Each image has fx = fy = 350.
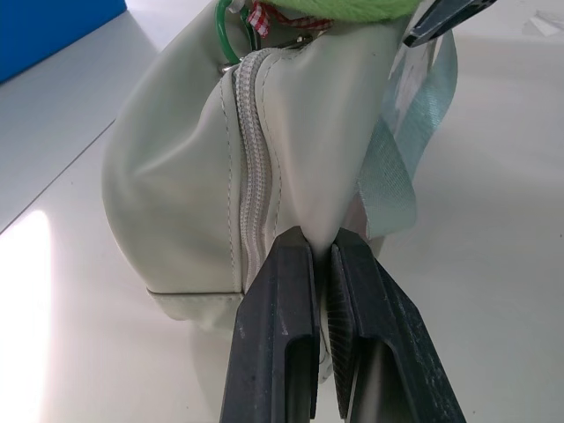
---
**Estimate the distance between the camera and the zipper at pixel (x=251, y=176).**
10.6 centimeters

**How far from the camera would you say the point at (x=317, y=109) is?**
9.1 centimeters

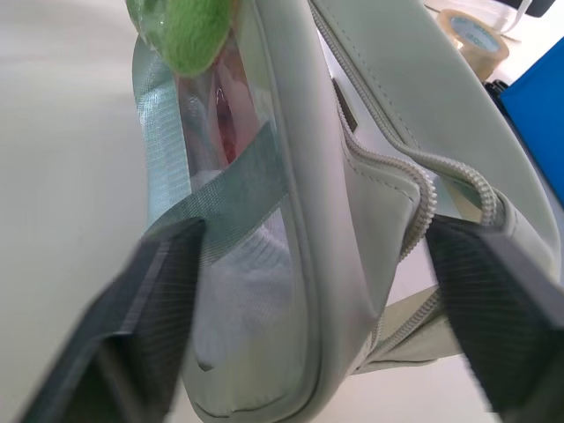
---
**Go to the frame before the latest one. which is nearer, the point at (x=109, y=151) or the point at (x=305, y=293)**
the point at (x=305, y=293)

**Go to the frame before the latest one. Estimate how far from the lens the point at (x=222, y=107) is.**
10.3 centimeters

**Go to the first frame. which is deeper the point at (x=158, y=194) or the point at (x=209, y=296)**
the point at (x=209, y=296)

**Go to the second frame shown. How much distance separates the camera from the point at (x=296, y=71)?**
8.2 centimeters

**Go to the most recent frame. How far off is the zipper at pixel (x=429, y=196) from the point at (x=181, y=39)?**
9.3 centimeters

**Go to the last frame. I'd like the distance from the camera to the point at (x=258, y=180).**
9.6 centimeters

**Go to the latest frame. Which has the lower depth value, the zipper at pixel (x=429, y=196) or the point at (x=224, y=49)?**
the zipper at pixel (x=429, y=196)

